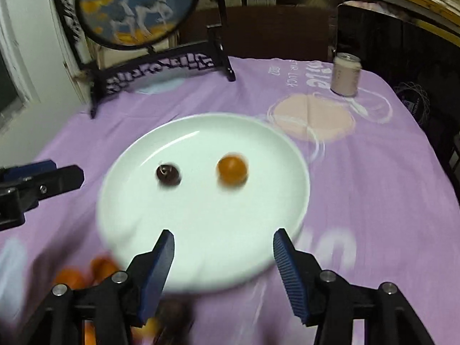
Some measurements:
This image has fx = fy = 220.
Is it false that the white plate at pixel [223, 229] is smaller than the orange at pixel [233, 173] in real life?
(1) no
(2) yes
(2)
A tally swapped the sizes of the two items. Which item, the dark cherry at pixel [167, 174] or the white plate at pixel [223, 229], did it record as the large one?
(1) the dark cherry
(2) the white plate
(1)
